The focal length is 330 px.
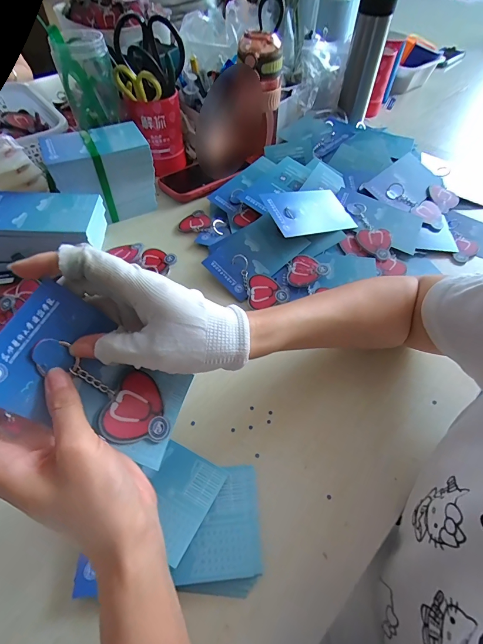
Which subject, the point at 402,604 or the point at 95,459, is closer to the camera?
the point at 95,459

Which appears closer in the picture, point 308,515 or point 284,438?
point 308,515

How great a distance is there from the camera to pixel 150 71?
50.6cm

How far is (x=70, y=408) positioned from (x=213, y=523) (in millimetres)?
159

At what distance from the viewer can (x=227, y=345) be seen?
225 millimetres

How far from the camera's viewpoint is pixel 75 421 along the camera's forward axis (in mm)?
191

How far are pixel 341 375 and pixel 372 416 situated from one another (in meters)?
0.052

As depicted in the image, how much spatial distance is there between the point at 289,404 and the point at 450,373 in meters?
0.184

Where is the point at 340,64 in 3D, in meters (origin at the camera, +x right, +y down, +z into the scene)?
(0.228, -0.594, 0.761)

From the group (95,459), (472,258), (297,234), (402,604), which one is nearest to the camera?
(95,459)

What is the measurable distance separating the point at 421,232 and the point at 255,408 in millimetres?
381

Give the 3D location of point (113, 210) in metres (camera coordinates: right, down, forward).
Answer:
(-0.199, -0.174, 0.513)

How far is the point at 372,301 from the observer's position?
32.1cm

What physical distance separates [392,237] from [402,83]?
0.865 metres

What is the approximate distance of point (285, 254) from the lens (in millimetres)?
458

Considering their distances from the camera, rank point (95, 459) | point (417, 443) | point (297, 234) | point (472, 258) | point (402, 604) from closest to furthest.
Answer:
point (95, 459) → point (402, 604) → point (417, 443) → point (297, 234) → point (472, 258)

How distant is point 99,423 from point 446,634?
264 millimetres

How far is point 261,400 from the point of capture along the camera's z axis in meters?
0.348

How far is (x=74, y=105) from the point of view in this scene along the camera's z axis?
493 millimetres

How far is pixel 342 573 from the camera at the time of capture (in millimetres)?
265

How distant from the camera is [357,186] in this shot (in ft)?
1.782

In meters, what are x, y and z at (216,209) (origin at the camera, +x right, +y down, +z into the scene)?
(-0.040, -0.180, 0.528)
